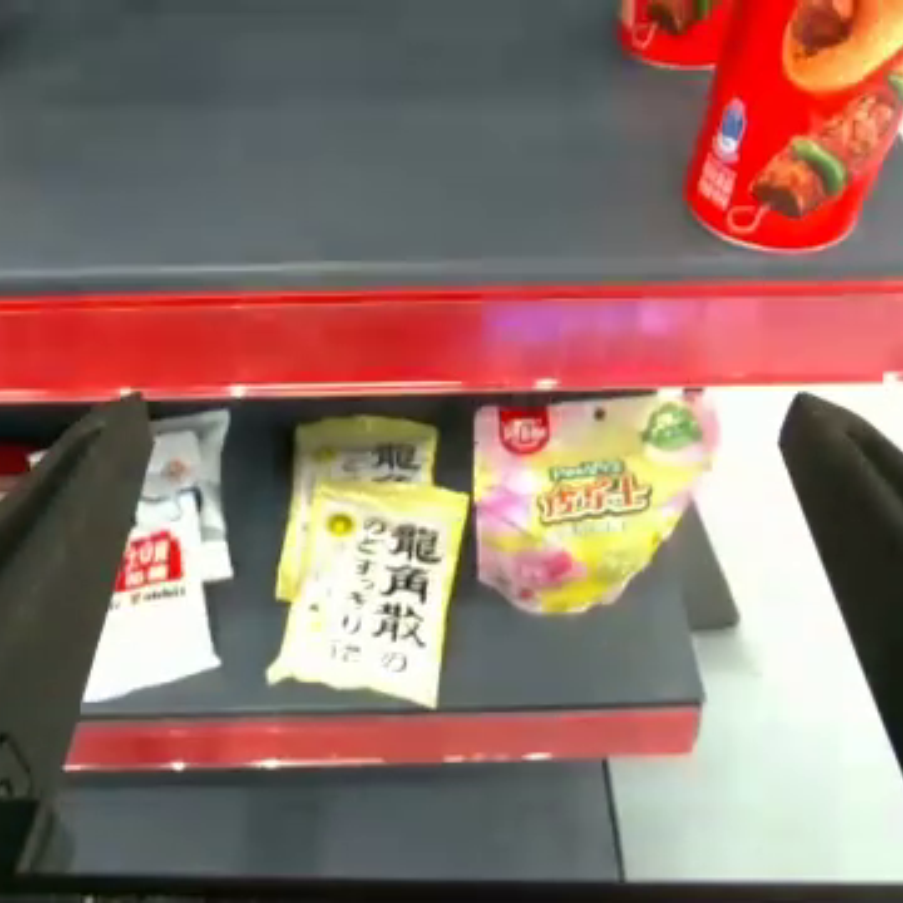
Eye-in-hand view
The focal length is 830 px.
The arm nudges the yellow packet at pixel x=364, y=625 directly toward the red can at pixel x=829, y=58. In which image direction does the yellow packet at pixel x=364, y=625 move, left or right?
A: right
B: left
A: right
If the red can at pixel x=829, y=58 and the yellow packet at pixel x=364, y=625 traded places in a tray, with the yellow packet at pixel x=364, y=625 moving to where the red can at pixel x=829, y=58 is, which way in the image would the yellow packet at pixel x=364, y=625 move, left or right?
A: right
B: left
A: right
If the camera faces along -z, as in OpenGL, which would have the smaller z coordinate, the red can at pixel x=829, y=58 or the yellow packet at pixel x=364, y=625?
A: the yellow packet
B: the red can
A: the yellow packet
